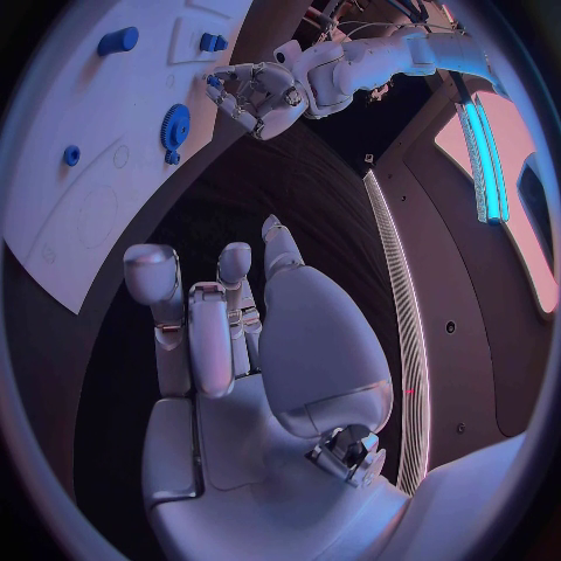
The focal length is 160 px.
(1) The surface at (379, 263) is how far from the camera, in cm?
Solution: About 164.7 cm.
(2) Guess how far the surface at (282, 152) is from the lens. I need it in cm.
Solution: About 132.2 cm.
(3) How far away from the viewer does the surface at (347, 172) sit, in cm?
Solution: About 233.8 cm.
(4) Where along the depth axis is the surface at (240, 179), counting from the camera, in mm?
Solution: About 896 mm.
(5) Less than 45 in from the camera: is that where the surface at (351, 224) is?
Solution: No.
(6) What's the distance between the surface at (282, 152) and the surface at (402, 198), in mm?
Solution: About 1894 mm.
